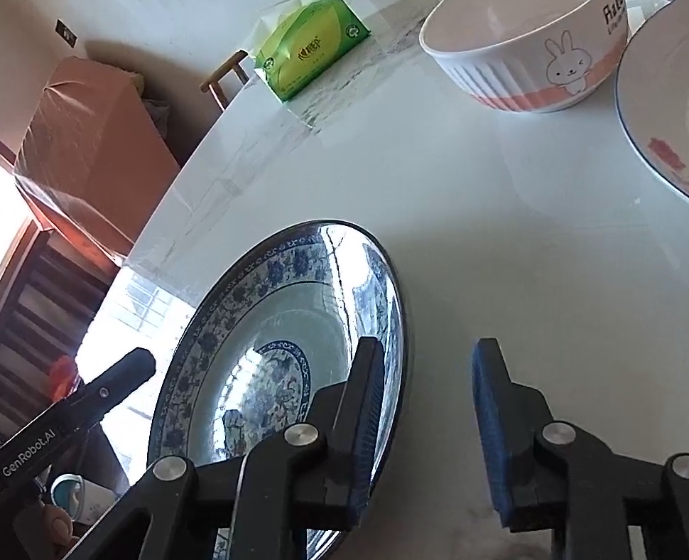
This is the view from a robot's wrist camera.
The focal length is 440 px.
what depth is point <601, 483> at roughly 0.061 m
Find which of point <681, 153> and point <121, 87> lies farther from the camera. point <121, 87>
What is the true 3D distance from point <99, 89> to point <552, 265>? roughly 2.454 m
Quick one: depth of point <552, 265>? roughly 0.160 m
